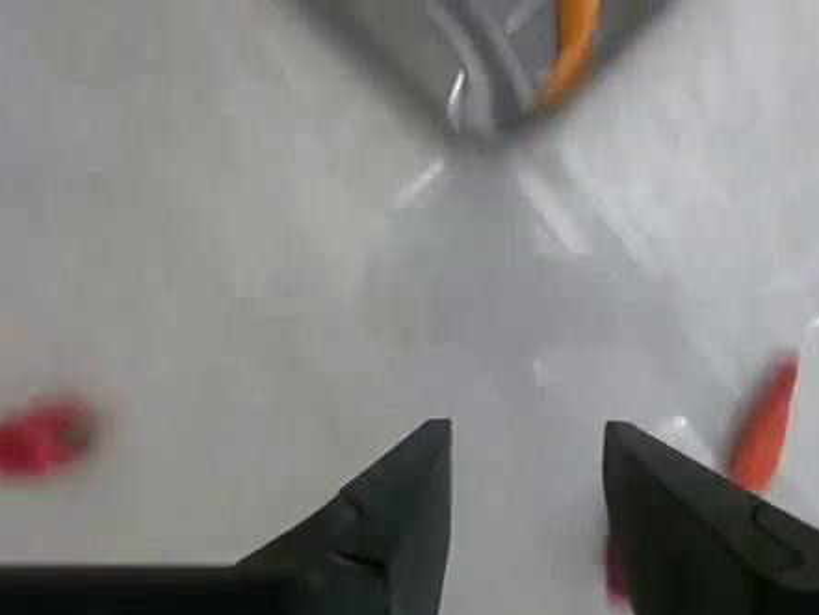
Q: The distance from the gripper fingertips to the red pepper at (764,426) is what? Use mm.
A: 158 millimetres away.
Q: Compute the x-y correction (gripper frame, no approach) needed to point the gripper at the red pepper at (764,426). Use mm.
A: You'd move 100 millimetres to the right and 57 millimetres down.
